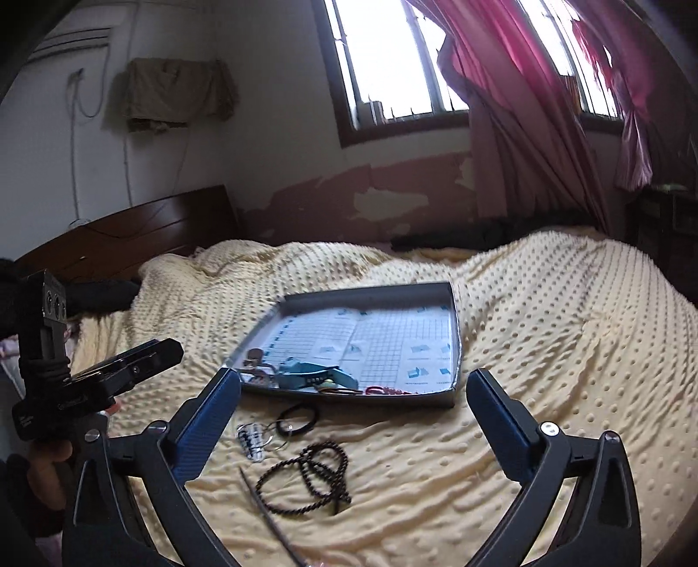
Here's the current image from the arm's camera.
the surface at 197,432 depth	6.9 centimetres
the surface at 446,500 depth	16.2 centimetres
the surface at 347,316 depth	48.9 centimetres
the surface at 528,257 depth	46.1 centimetres
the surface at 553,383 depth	22.8 centimetres
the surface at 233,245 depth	107.3 centimetres
